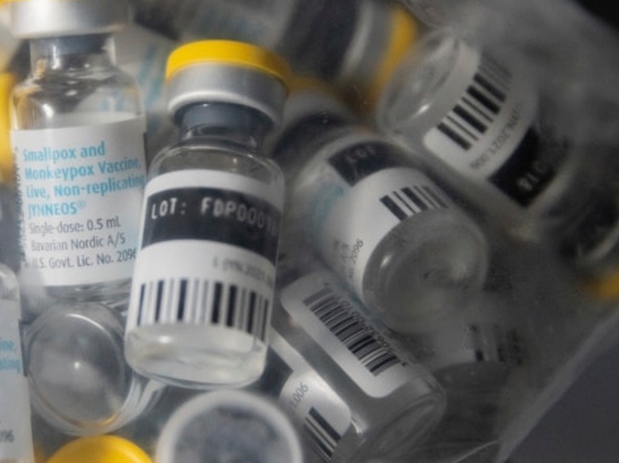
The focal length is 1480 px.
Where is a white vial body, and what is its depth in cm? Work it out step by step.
Pixel: (78, 180)
Endpoints: (78, 40), (81, 298)
Apparent size = sqrt((81 - 78)^2 + (298 - 40)^2) = 258 px
Physical size: about 2.9 cm
Distance from the camera = focal length * physical size / apparent size = 1480 * 2.9 / 258 = 16.6 cm
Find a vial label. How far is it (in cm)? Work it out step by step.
Pixel: (207, 253)
Endpoints: (188, 323), (227, 173)
Apparent size = sqrt((227 - 188)^2 + (323 - 173)^2) = 155 px
Physical size: about 1.7 cm
Distance from the camera = focal length * physical size / apparent size = 1480 * 1.7 / 155 = 16.2 cm
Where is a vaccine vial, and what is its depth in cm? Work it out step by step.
Pixel: (211, 222)
Endpoints: (190, 387), (232, 41)
Apparent size = sqrt((232 - 190)^2 + (387 - 41)^2) = 349 px
Physical size: about 3.8 cm
Distance from the camera = focal length * physical size / apparent size = 1480 * 3.8 / 349 = 16.1 cm
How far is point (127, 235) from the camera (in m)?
0.17
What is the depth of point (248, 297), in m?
0.16
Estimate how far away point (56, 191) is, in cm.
16.5
